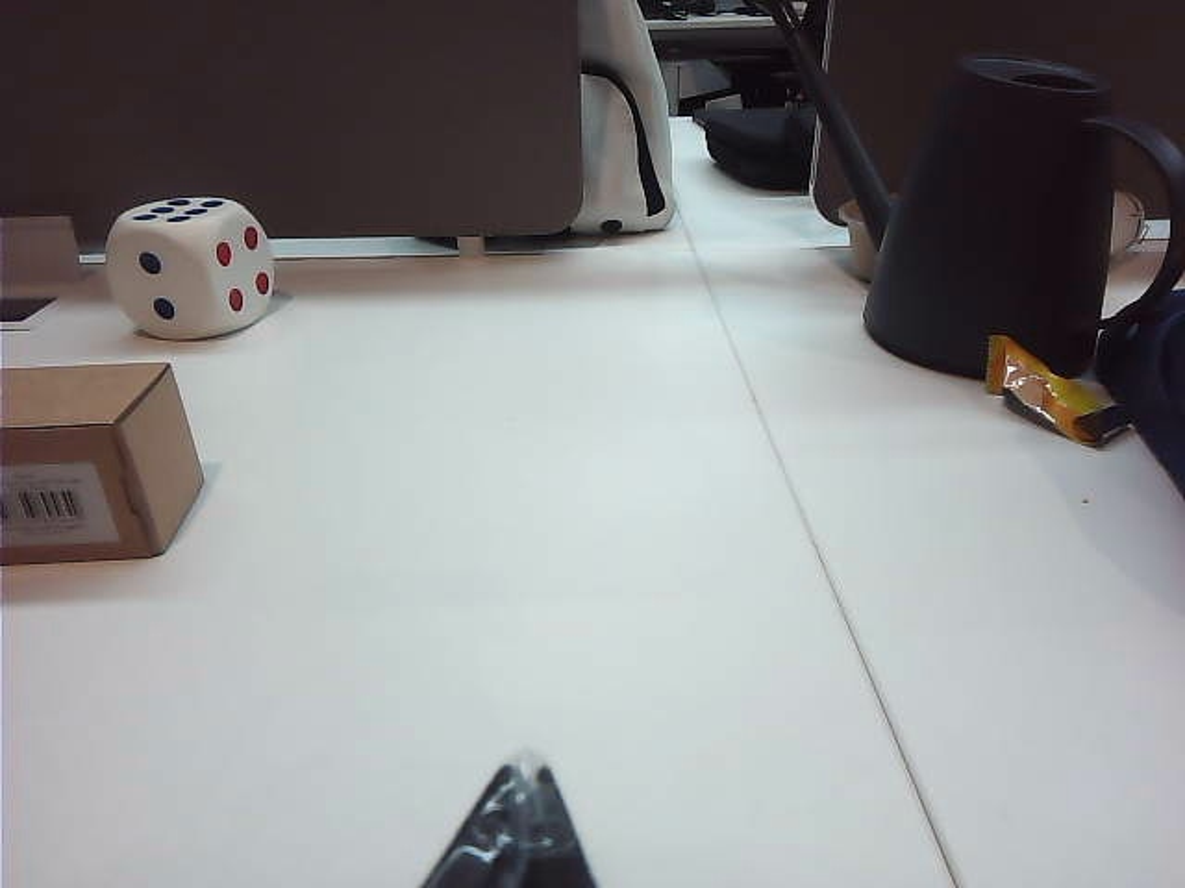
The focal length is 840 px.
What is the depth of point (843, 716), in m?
0.292
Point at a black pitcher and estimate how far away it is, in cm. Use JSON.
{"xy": [1000, 213], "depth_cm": 48.7}
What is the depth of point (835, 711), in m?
0.294
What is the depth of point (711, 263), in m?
0.738
